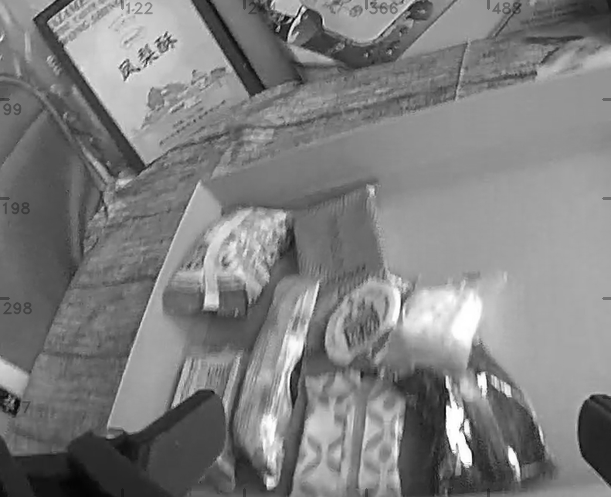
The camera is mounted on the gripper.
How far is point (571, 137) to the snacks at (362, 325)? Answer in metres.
0.174 m

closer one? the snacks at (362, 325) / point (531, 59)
The snacks at (362, 325)

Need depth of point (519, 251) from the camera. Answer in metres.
0.301 m

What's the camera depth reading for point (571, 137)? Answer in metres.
0.321 m

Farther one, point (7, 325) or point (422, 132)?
Point (7, 325)

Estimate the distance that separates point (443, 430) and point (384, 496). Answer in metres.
0.042 m

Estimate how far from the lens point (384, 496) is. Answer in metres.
0.244 m

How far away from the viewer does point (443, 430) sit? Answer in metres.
0.236 m

